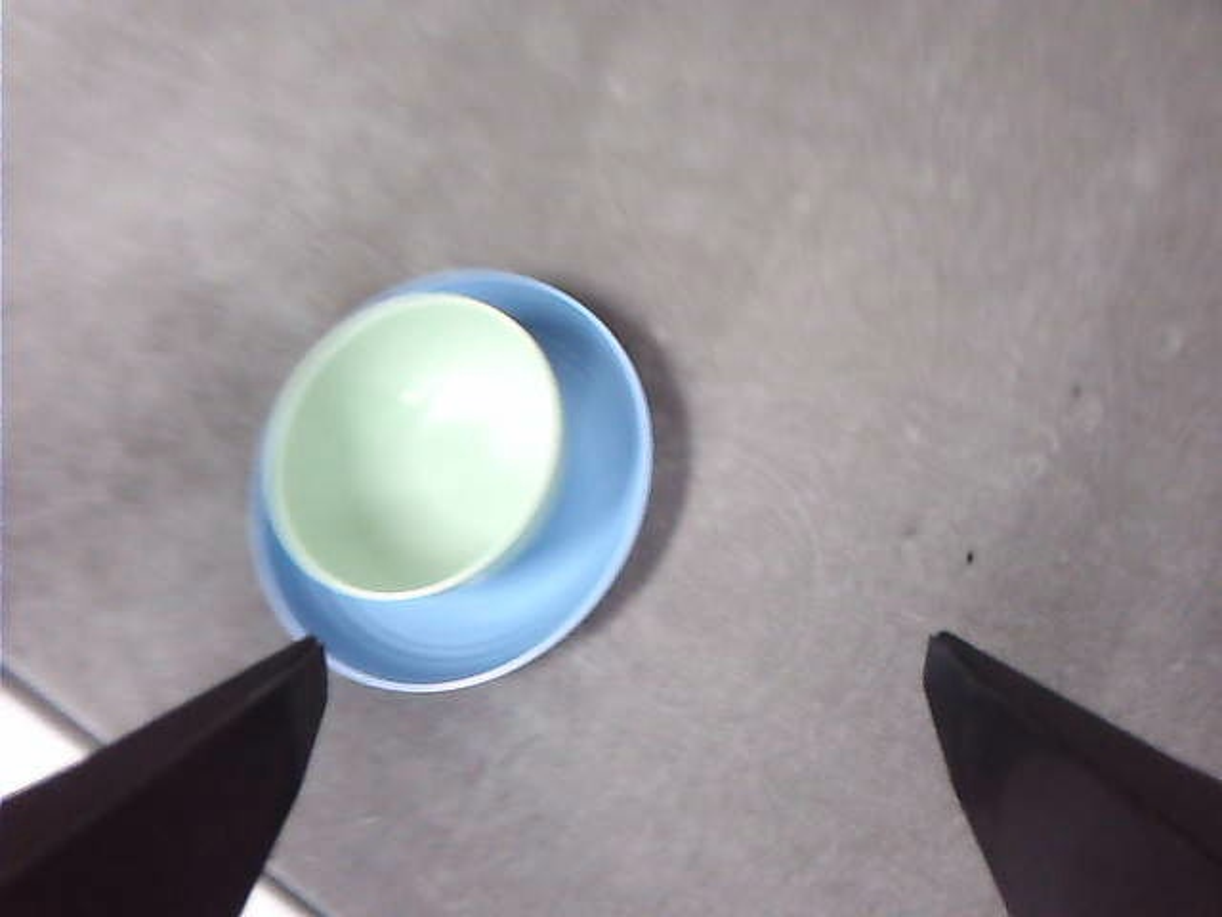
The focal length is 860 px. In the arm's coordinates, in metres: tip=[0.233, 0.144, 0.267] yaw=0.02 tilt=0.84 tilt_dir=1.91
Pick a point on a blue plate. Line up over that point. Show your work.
Blue plate: pixel (455, 639)
Where the gripper would land: (831, 775)
Error right in the image ≈ -0.156 m
Error up in the image ≈ 0.057 m
Image right, in the arm's axes = (cos(yaw), sin(yaw)) = (cos(0.02), sin(0.02)) = (1.000, 0.020)
Image up, in the arm's axes = (-sin(yaw), cos(yaw)) = (-0.020, 1.000)
Move = error right × image right + error up × image up = -0.156 × (1.000, 0.020) + 0.057 × (-0.020, 1.000) = (-0.157, 0.054) m
Target = tip + move = (0.233, 0.144) + (-0.157, 0.054) = (0.076, 0.198) m
Distance to move = √((-0.157)² + 0.054²) = 0.166 m
Lined up before the move (within 0.02 m)? 0.166 ≥ 0.02, so no
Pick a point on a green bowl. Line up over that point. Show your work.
Green bowl: pixel (417, 425)
Where the gripper would land: (831, 775)
Error right in the image ≈ -0.177 m
Error up in the image ≈ 0.158 m
Image right, in the arm's axes = (cos(yaw), sin(yaw)) = (cos(0.02), sin(0.02)) = (1.000, 0.020)
Image up, in the arm's axes = (-sin(yaw), cos(yaw)) = (-0.020, 1.000)
Move = error right × image right + error up × image up = -0.177 × (1.000, 0.020) + 0.158 × (-0.020, 1.000) = (-0.180, 0.154) m
Target = tip + move = (0.233, 0.144) + (-0.180, 0.154) = (0.053, 0.298) m
Distance to move = √((-0.180)² + 0.154²) = 0.237 m
Lined up before the move (within 0.02 m)? 0.237 ≥ 0.02, so no
